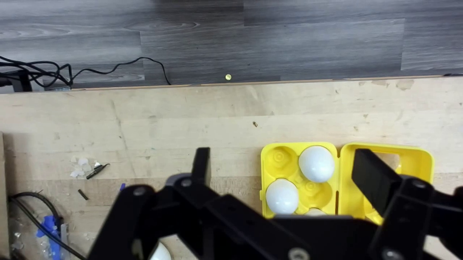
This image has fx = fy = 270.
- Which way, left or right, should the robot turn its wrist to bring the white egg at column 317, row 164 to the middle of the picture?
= right
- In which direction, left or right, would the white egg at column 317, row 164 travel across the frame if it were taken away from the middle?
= right
